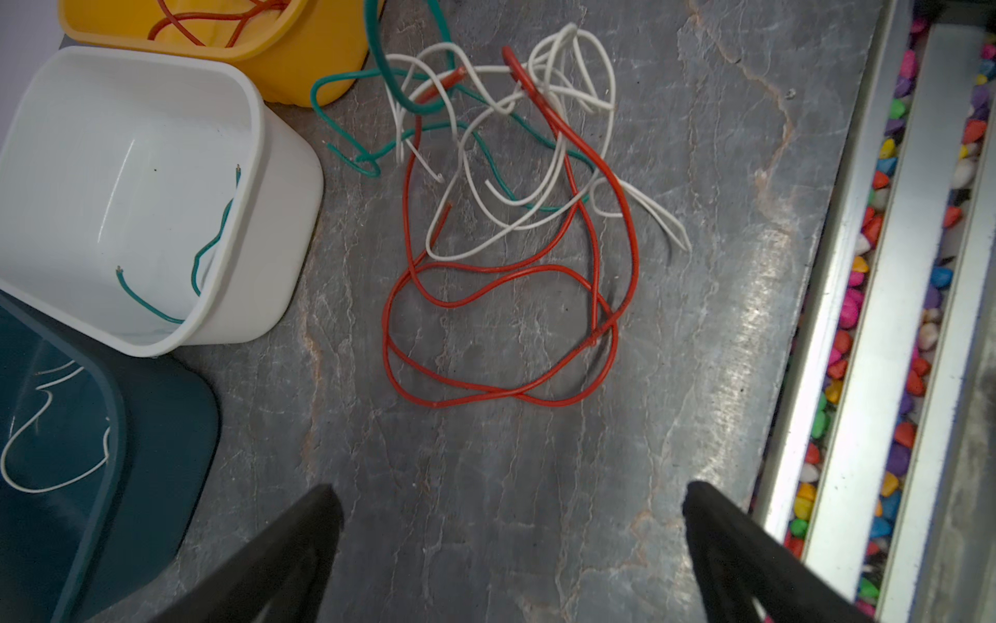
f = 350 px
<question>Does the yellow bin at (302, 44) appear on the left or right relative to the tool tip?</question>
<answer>left</answer>
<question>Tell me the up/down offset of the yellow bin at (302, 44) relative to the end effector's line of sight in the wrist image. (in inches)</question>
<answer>up: 4.9</answer>
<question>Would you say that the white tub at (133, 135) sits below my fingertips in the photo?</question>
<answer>no</answer>
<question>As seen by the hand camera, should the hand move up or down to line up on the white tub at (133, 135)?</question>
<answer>up</answer>
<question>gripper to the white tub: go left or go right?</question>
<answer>left</answer>
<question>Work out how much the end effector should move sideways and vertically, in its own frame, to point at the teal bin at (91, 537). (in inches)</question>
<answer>left: 8.5, down: 3.8</answer>
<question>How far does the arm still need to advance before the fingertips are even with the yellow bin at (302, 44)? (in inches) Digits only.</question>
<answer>7.6</answer>
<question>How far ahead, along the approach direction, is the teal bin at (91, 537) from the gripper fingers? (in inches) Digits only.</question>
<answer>2.2</answer>
